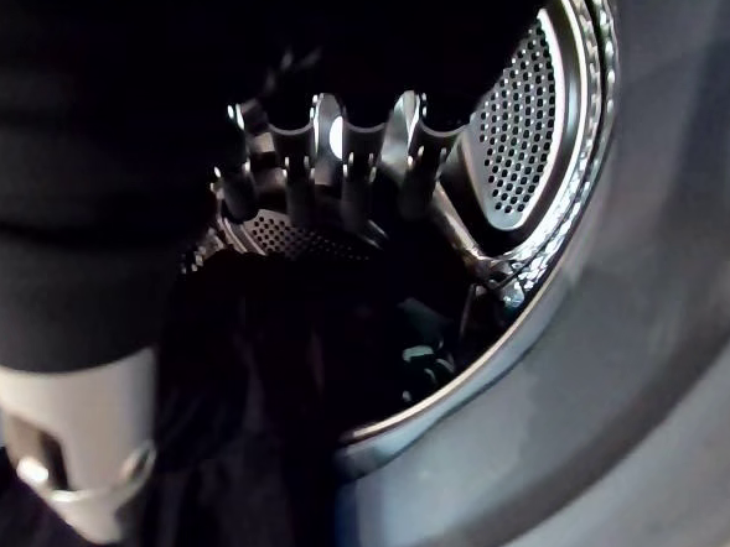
what's the real distance the spot at pixel (627, 479) to the spot at pixel (692, 412)
Use cm. Just the number. 2.7
So how far is the spot at pixel (358, 197) from the spot at pixel (35, 269)? Use cm. Just the number. 12.0
How far does the camera sit from the spot at pixel (648, 432)? Use cm. Just the number. 11.9
